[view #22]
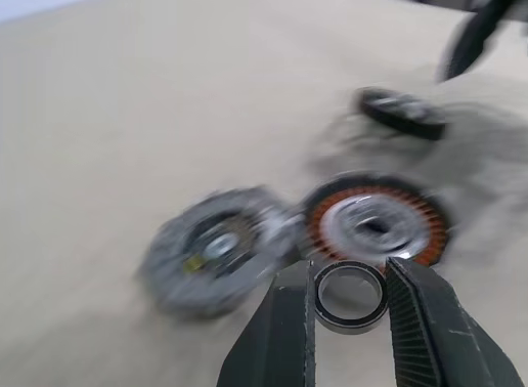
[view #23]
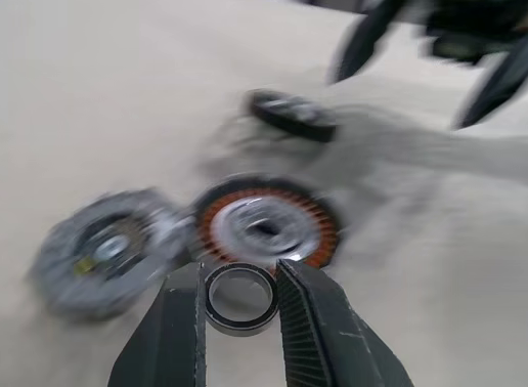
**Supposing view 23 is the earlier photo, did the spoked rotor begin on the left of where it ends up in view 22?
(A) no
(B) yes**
B

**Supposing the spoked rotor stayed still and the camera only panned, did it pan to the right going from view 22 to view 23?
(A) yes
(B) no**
A

